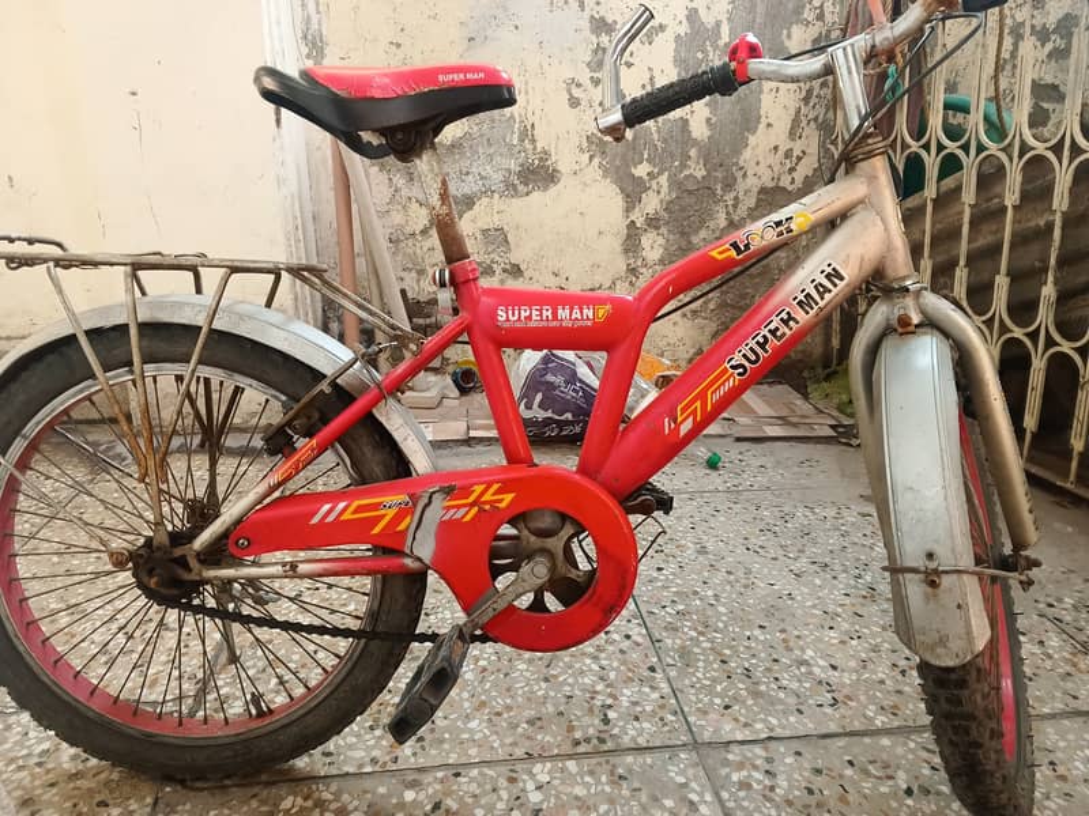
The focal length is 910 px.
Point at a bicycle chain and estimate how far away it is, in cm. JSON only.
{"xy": [311, 626], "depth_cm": 92.7}
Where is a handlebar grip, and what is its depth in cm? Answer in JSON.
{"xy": [679, 94], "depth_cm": 88.9}
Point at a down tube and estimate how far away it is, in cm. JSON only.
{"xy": [748, 351], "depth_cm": 94.1}
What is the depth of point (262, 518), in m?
0.911
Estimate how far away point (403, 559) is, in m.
0.913
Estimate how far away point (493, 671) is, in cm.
114.9
